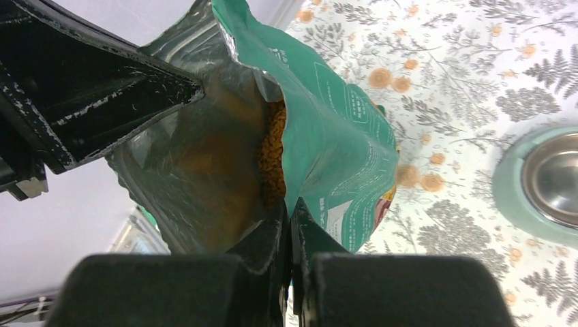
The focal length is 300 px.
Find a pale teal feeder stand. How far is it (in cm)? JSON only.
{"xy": [534, 185], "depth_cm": 38.9}
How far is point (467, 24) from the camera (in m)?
0.485
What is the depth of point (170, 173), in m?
0.178
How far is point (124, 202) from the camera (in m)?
0.686
